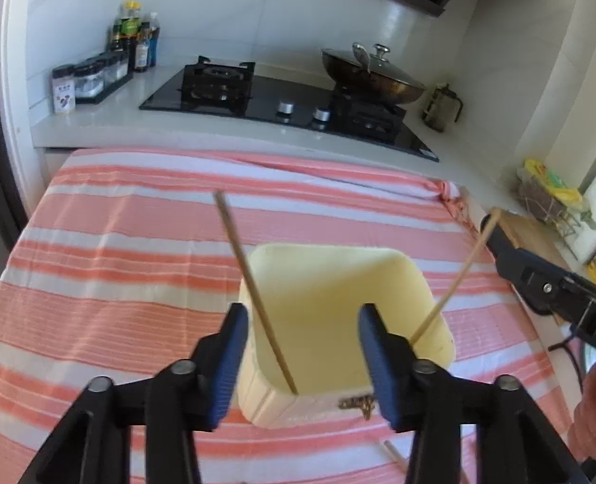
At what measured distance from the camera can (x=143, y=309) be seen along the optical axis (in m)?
0.283

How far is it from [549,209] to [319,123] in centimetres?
69.9

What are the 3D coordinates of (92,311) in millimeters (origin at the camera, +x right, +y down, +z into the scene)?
(-228, 78, 260)

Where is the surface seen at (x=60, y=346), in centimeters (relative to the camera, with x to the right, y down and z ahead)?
(-24.9, 11.1, 21.8)

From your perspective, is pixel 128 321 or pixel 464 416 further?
pixel 128 321

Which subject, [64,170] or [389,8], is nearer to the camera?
[64,170]

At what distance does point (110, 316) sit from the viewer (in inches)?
10.38

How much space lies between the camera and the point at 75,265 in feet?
0.958

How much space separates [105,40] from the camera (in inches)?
22.72

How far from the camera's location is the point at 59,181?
1.261 feet

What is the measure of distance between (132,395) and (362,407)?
0.173 m

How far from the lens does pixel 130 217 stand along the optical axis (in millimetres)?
372

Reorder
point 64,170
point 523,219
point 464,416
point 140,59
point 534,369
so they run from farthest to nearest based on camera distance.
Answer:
point 140,59 > point 523,219 > point 64,170 > point 534,369 > point 464,416

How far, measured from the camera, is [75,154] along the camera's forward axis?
42.8 centimetres

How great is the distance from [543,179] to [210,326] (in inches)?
36.19

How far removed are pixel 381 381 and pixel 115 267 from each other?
0.337 metres

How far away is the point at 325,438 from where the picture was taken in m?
0.237

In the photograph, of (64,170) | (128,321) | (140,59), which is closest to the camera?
(128,321)

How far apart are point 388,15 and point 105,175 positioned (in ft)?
3.380

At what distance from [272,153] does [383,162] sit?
23.7cm

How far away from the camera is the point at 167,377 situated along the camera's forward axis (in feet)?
0.241

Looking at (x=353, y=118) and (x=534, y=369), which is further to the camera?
(x=353, y=118)

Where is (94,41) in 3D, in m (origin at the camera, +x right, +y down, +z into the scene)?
(-0.577, -0.561, 0.526)
